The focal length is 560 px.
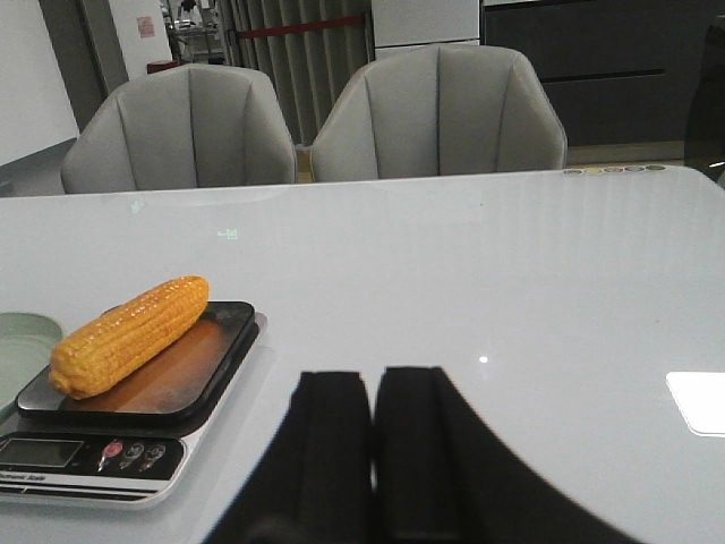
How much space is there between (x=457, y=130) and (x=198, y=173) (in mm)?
558

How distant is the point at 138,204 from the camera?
886mm

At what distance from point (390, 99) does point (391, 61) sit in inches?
3.12

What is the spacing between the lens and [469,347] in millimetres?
446

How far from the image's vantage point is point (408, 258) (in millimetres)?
602

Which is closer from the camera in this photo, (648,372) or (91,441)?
(91,441)

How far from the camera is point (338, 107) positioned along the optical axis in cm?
110.2

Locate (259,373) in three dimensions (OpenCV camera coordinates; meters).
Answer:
(-0.078, 0.090, 0.439)

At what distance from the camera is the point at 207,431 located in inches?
14.26

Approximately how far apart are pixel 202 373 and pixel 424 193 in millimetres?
482

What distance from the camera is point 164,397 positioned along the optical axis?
36.9 cm

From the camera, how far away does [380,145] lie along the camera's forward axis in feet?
3.677

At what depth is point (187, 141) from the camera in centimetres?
120.6

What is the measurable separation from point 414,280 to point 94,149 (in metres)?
0.860

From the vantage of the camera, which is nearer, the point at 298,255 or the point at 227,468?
the point at 227,468

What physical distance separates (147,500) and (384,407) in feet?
0.862

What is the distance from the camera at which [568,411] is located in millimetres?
371

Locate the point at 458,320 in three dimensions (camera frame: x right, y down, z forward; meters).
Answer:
(0.086, 0.053, 0.483)

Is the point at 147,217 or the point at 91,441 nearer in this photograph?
the point at 91,441

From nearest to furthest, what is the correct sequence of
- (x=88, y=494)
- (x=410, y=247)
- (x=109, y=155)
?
(x=88, y=494), (x=410, y=247), (x=109, y=155)

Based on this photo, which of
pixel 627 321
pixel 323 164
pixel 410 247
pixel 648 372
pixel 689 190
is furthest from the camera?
pixel 323 164

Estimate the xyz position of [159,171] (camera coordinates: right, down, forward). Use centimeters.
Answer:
(-42.8, -18.6, 119.9)

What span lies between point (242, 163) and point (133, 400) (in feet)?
2.769
